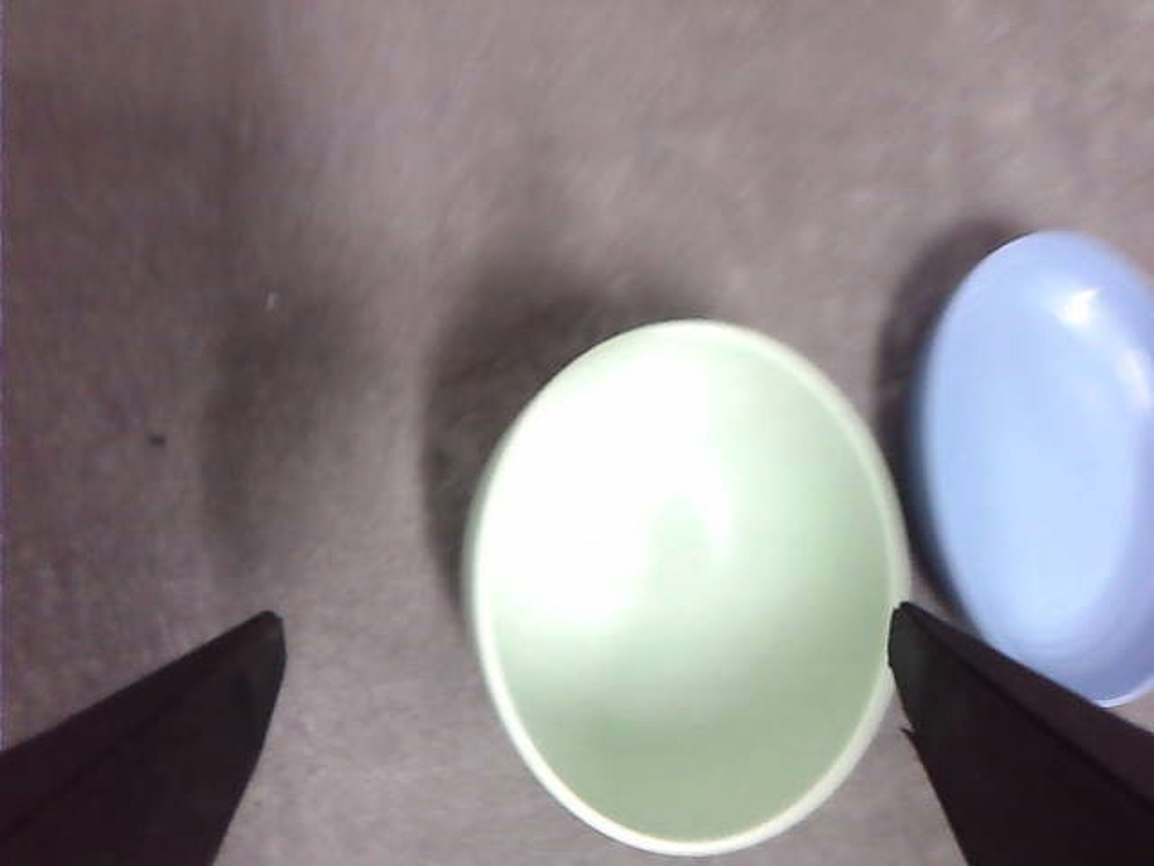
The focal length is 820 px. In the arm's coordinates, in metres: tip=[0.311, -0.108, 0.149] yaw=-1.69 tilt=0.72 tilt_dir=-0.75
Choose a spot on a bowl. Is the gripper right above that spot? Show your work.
Bowl: at (686, 576)
Spot straight below the gripper: (391, 621)
Offset right in the picture ≈ 0.095 m
Offset up in the picture ≈ 0.013 m
Picture right, in the arm's axes = (cos(yaw), sin(yaw)) = (cos(-1.69), sin(-1.69)) = (-0.119, -0.993)
Picture up, in the arm's axes = (-sin(yaw), cos(yaw)) = (0.993, -0.119)
Move = offset right * picture right + offset up * picture up = 0.095 * (-0.119, -0.993) + 0.013 * (0.993, -0.119) = (0.002, -0.096) m
Target = tip + move = (0.311, -0.108) + (0.002, -0.096) = (0.313, -0.204) m
Length of the move = sqrt(0.002^2 + (-0.096)^2) = 0.096 m
Lined up (within 0.02 m)? 0.096 >= 0.02, so no
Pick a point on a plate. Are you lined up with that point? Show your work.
Plate: at (1039, 460)
Spot straight below the gripper: (391, 621)
Offset right in the picture ≈ 0.277 m
Offset up in the picture ≈ 0.064 m
Picture right, in the arm's axes = (cos(yaw), sin(yaw)) = (cos(-1.69), sin(-1.69)) = (-0.119, -0.993)
Picture up, in the arm's axes = (-sin(yaw), cos(yaw)) = (0.993, -0.119)
Move = offset right * picture right + offset up * picture up = 0.277 * (-0.119, -0.993) + 0.064 * (0.993, -0.119) = (0.031, -0.283) m
Target = tip + move = (0.311, -0.108) + (0.031, -0.283) = (0.342, -0.391) m
Length of the move = sqrt(0.031^2 + (-0.283)^2) = 0.285 m
Lined up (within 0.02 m)? 0.285 >= 0.02, so no
